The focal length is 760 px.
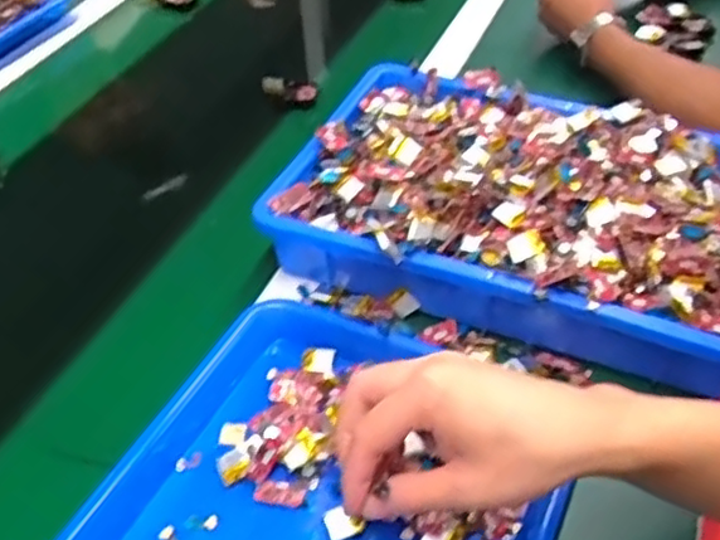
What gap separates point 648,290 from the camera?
0.502m

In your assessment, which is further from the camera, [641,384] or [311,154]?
[311,154]

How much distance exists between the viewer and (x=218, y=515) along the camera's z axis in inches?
17.56

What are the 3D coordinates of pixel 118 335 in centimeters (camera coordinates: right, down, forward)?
(-25.6, 7.2, 82.4)

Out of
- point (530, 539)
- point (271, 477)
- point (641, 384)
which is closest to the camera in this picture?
point (530, 539)

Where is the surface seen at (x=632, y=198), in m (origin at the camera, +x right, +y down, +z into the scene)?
(0.190, -0.049, 0.528)

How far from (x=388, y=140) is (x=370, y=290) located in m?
0.127

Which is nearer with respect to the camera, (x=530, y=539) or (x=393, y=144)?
(x=530, y=539)

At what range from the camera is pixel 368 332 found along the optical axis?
522 mm

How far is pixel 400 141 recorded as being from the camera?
23.20 inches

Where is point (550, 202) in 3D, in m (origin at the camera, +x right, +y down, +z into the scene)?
(0.135, -0.047, 0.539)

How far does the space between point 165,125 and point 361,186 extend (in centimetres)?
90.9

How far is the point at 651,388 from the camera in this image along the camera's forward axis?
514 mm

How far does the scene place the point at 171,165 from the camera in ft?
4.702

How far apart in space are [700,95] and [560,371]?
334mm

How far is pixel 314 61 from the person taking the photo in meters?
1.492

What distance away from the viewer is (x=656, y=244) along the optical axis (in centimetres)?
50.5

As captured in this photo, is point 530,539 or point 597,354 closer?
point 530,539

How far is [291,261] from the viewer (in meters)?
0.588

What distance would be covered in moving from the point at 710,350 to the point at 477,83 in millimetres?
321

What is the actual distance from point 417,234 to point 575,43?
0.395 meters

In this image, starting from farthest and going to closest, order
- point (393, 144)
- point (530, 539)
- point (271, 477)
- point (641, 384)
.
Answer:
point (393, 144)
point (641, 384)
point (271, 477)
point (530, 539)

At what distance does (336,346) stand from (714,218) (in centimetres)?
27.9
